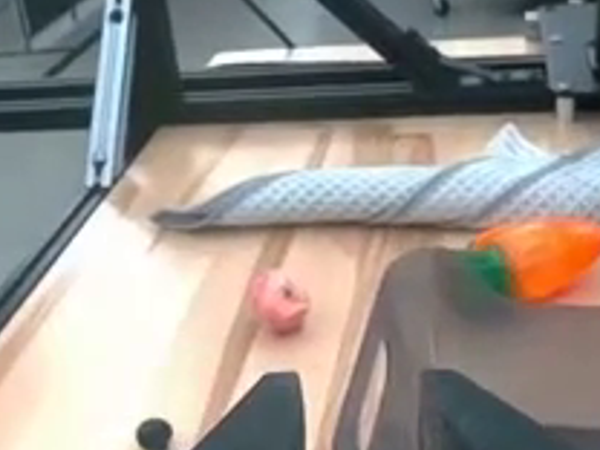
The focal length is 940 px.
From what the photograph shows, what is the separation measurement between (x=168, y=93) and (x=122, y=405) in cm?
35.0

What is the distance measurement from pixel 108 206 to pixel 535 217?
0.896 ft

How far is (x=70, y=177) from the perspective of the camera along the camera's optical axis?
0.669m

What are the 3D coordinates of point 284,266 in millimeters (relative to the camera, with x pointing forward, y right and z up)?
(523, -9, -24)

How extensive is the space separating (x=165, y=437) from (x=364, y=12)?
38.0 cm

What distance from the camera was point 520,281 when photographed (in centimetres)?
44.8

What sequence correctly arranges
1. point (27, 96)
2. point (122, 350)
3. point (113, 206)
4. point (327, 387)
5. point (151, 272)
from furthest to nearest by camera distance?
point (27, 96), point (113, 206), point (151, 272), point (122, 350), point (327, 387)

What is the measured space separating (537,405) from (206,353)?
15.9 cm

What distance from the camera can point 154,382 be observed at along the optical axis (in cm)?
44.1

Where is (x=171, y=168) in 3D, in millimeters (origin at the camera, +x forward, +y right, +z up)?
(659, -91, 39)

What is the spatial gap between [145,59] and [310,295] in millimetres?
296

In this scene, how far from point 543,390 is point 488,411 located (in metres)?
0.314

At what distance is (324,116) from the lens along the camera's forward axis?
0.711 m

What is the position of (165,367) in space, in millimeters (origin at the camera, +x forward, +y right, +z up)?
(450, -65, -69)

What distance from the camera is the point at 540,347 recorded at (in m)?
0.382

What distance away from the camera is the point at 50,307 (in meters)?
0.511

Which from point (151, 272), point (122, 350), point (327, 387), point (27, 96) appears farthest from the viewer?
point (27, 96)

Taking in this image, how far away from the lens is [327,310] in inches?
18.89

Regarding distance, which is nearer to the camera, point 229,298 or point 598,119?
point 229,298

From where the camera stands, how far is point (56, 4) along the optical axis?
12.390 feet

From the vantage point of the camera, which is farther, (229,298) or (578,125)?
(578,125)

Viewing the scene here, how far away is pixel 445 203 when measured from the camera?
53.3 centimetres

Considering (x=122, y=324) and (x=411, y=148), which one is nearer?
(x=122, y=324)
